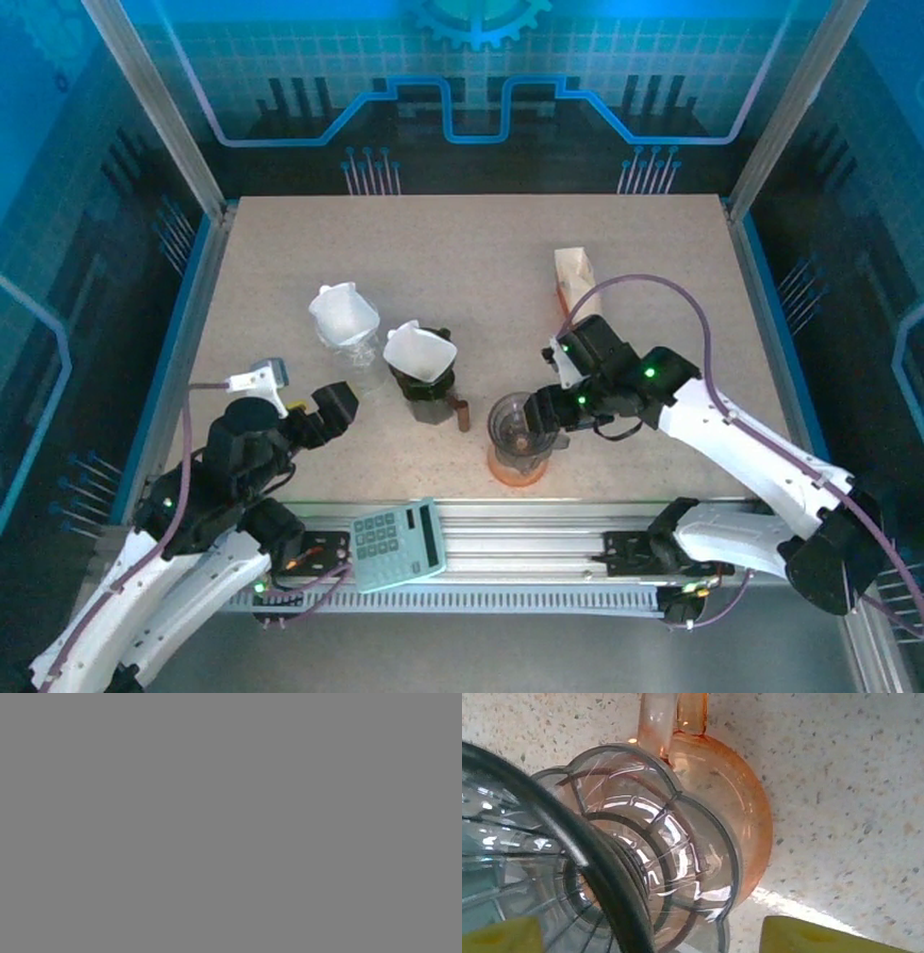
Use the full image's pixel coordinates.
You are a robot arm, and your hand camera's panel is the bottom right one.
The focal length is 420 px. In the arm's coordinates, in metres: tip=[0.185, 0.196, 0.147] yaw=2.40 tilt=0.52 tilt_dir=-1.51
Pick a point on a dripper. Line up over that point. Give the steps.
Dripper: at (463, 843)
Where the gripper would land: (745, 825)
Error right in the picture ≈ -0.061 m
Error up in the picture ≈ 0.015 m (measured parallel to the ground, though from here the point appears below the landing spot)
Picture right, in the arm's axes = (cos(yaw), sin(yaw)) = (cos(2.40), sin(2.40)) = (-0.737, 0.675)
Picture up, in the arm's axes = (-sin(yaw), cos(yaw)) = (-0.675, -0.737)
Move = error right × picture right + error up × picture up = -0.061 × (-0.737, 0.675) + 0.015 × (-0.675, -0.737) = (0.035, -0.052) m
Target = tip + move = (0.185, 0.196) + (0.035, -0.052) = (0.220, 0.144) m
Length of the move = √(0.035² + (-0.052)²) = 0.063 m
Already lined up (within 0.02 m)? 0.063 ≥ 0.02, so no
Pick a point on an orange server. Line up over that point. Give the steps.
Orange server: at (733, 790)
Where the gripper would land: (745, 825)
Error right in the picture ≈ -0.006 m
Error up in the picture ≈ 0.017 m
Picture right, in the arm's axes = (cos(yaw), sin(yaw)) = (cos(2.40), sin(2.40)) = (-0.737, 0.675)
Picture up, in the arm's axes = (-sin(yaw), cos(yaw)) = (-0.675, -0.737)
Move = error right × picture right + error up × picture up = -0.006 × (-0.737, 0.675) + 0.017 × (-0.675, -0.737) = (-0.007, -0.017) m
Target = tip + move = (0.185, 0.196) + (-0.007, -0.017) = (0.178, 0.179) m
Length of the move = √((-0.007)² + (-0.017)²) = 0.018 m
Already lined up (within 0.02 m)? 0.018 < 0.02, so yes
